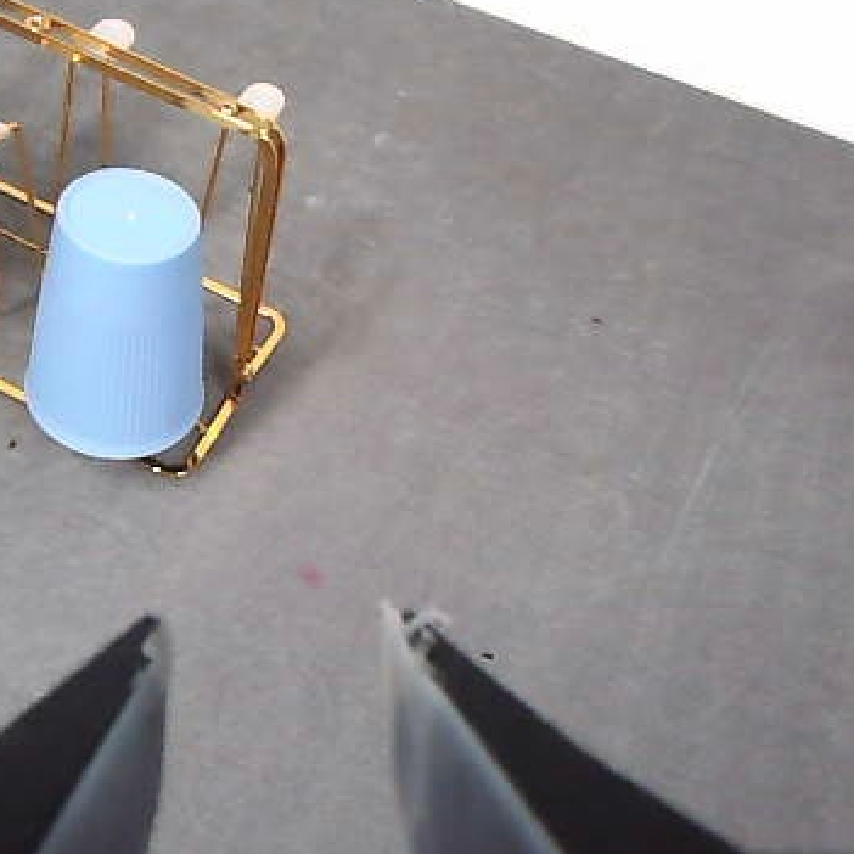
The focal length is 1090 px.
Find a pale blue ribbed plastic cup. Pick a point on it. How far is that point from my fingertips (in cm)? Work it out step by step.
Where the fingertips would meet: pixel (295, 641), depth ≈ 13.4 cm
Pale blue ribbed plastic cup: pixel (113, 383), depth ≈ 45.8 cm
Ahead = object depth - fingertip depth = 45.8 - 13.4 = 32.4 cm
Right of the fingertips ≈ -7.7 cm
Down from the fingertips ≈ -4.5 cm
Total distance = sqrt(ahead^2 + right^2 + down^2) = sqrt(32.4^2 + (-7.7)^2 + (-4.5)^2) = 33.6 cm
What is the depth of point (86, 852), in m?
0.093
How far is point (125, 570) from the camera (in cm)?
49.8
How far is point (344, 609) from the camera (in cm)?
50.6
